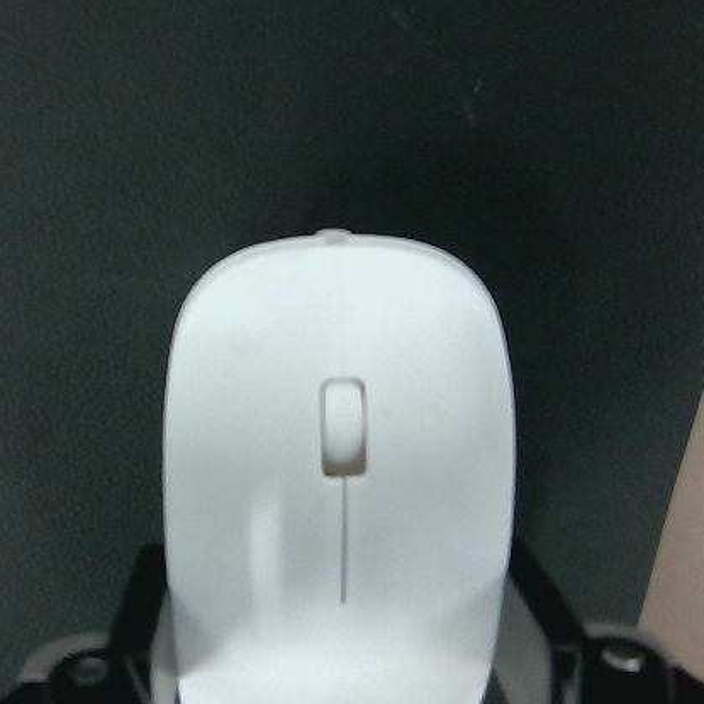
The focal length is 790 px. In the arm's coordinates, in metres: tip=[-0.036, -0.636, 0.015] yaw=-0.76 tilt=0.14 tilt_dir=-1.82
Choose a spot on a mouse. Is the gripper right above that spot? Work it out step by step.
Mouse: pixel (338, 414)
Going straight down, the gripper lands at: (329, 580)
Gap right in the picture: about -0.001 m
Gap up in the picture: about 0.043 m
Picture right, in the arm's axes = (cos(yaw), sin(yaw)) = (cos(-0.76), sin(-0.76)) = (0.725, -0.689)
Picture up, in the arm's axes = (-sin(yaw), cos(yaw)) = (0.689, 0.725)
Move = gap right * picture right + gap up * picture up = -0.001 * (0.725, -0.689) + 0.043 * (0.689, 0.725) = (0.029, 0.032) m
New position = tip + move = (-0.036, -0.636) + (0.029, 0.032) = (-0.007, -0.604) m
Distance to move = sqrt(0.029^2 + 0.032^2) = 0.043 m
Lined up (within 0.02 m)? 0.043 >= 0.02, so no
